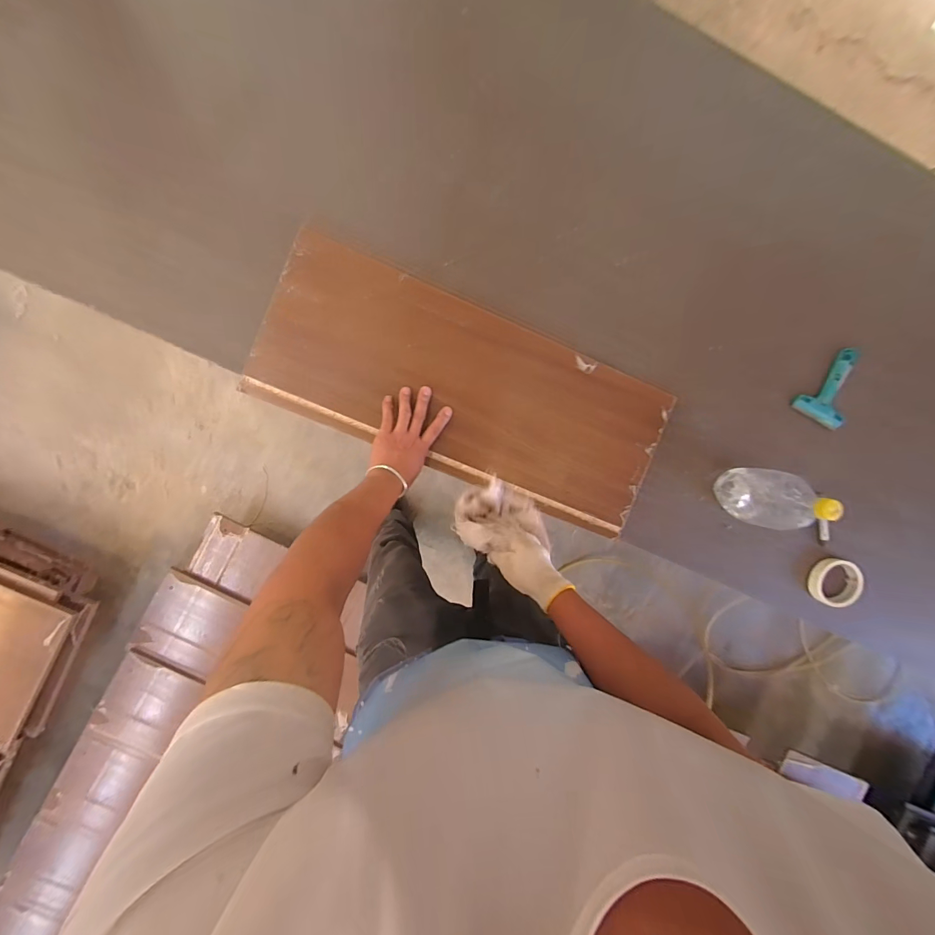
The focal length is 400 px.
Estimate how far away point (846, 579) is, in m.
0.77
